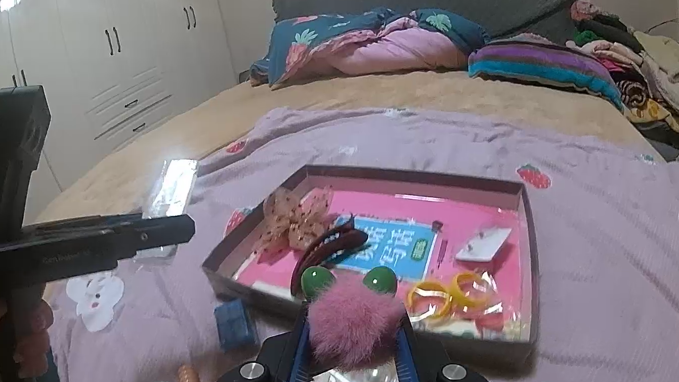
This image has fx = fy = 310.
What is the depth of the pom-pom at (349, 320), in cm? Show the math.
Physical size ≈ 3.1 cm
Endpoints: (308, 309), (395, 333)
Size in pixels = √((395 - 308)² + (333 - 309)²) = 90 px
Distance = focal length × physical size / size in pixels = 310 × 3.1 / 90 = 10.7 cm
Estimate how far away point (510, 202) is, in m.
0.346
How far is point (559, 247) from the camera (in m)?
0.279
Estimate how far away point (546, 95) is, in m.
0.780
